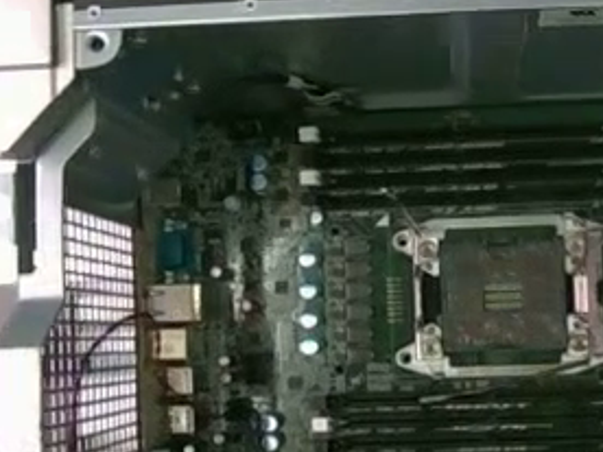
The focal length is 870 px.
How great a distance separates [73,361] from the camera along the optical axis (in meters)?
0.329

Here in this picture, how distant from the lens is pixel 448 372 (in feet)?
1.321

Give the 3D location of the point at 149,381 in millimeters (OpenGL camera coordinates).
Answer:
(-68, -71, -404)

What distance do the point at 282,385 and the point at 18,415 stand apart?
0.521 feet

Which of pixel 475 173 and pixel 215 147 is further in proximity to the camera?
pixel 215 147

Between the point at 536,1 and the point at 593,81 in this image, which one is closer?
the point at 536,1

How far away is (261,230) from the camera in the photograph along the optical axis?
43.1 centimetres

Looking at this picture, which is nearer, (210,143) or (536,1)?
(536,1)

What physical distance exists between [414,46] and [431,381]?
0.522 feet

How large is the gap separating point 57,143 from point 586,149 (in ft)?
0.766

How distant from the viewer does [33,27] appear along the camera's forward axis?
0.973 feet

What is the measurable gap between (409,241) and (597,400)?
0.384ft

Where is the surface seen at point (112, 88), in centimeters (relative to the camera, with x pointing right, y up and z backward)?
(-6.4, 4.7, -32.0)

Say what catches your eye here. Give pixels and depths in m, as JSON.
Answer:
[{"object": "open black-framed motherboard socket", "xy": [499, 293], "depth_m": 0.401}]

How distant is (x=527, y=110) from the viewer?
41.0 cm

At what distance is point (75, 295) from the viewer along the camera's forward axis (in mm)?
342

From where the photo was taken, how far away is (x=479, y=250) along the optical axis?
405 millimetres

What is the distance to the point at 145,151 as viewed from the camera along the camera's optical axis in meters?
0.367
